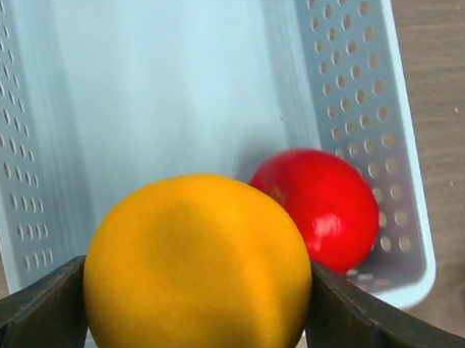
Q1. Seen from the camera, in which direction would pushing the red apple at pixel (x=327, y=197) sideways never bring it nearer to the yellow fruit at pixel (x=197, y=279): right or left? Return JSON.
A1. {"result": "right"}

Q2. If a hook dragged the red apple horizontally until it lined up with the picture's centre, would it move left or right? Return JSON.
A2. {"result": "left"}

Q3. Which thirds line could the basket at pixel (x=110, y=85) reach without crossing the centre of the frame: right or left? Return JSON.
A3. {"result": "left"}

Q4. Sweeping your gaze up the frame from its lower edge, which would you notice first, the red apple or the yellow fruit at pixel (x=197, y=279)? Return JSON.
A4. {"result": "the yellow fruit"}

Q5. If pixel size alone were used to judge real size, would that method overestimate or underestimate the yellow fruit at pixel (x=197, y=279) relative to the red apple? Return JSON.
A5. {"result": "overestimate"}

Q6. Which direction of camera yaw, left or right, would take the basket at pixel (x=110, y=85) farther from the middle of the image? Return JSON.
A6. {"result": "right"}

